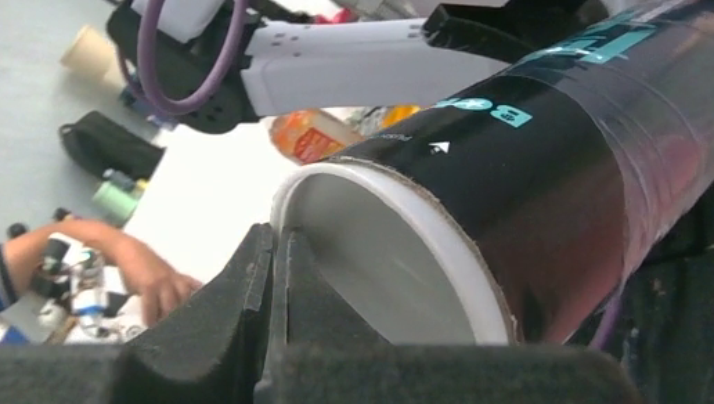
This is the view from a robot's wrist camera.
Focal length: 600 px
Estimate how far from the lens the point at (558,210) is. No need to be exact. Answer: About 5 inches.
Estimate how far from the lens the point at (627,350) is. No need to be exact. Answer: About 16 inches.
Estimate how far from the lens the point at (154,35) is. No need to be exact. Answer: About 16 inches.
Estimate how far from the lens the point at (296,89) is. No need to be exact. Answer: About 18 inches.
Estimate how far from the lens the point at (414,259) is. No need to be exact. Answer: About 5 inches.
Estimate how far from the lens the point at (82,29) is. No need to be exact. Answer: About 118 inches.
